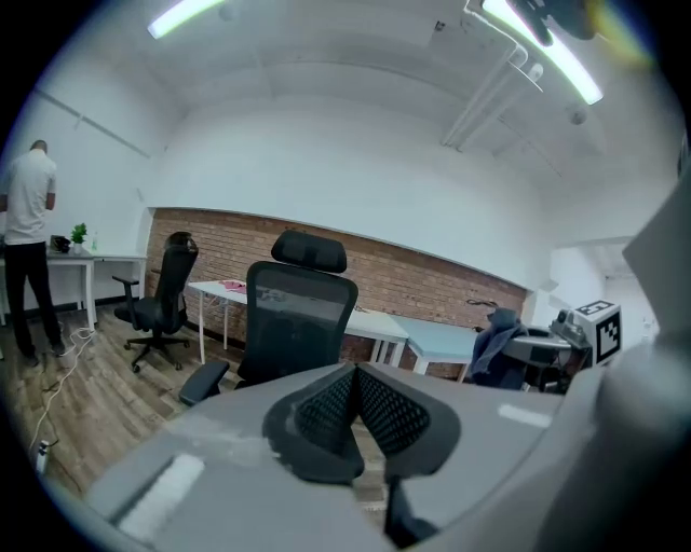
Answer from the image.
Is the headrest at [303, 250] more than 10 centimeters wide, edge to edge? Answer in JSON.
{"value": true}
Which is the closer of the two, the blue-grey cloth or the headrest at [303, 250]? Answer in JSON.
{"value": "blue-grey cloth"}
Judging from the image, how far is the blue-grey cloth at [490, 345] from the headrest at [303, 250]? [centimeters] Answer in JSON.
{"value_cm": 72.2}
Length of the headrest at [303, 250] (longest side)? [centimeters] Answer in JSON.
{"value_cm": 32.8}
